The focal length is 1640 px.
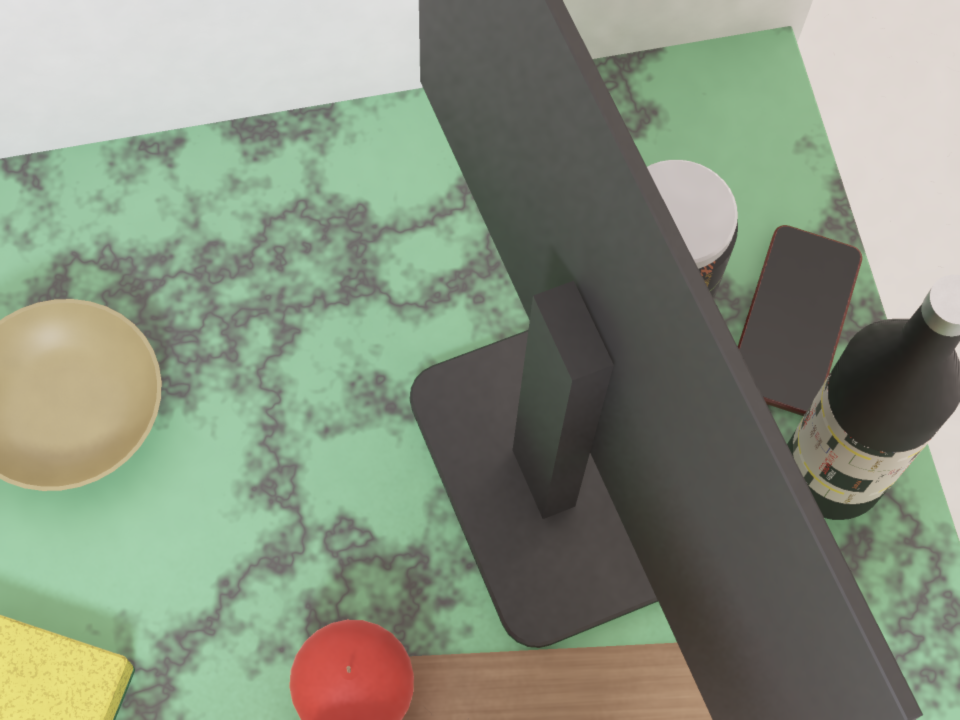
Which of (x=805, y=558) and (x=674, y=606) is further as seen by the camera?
(x=674, y=606)

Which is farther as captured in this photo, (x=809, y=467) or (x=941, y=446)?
(x=941, y=446)

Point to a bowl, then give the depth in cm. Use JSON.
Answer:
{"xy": [72, 393], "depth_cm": 118.5}

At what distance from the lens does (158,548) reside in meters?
1.148

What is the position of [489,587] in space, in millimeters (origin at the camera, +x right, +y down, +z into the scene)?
(7, 157, 1134)

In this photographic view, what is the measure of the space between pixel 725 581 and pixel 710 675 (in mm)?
127

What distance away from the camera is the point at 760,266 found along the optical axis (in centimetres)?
124.1

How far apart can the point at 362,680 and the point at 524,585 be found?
0.148m

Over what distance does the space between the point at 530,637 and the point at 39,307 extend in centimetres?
42.2

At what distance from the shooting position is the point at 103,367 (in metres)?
1.193

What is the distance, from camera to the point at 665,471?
2.911ft

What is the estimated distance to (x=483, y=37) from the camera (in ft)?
3.052

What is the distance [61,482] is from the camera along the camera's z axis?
3.740 ft

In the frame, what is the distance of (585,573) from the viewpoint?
1.139 metres

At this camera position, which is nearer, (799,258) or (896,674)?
(896,674)

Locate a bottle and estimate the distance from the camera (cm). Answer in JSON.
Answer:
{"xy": [881, 405], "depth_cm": 98.6}

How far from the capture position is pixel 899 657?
1133 millimetres

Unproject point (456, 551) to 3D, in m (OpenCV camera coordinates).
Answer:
(-0.016, 0.134, 1.153)

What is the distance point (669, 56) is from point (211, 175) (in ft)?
1.226
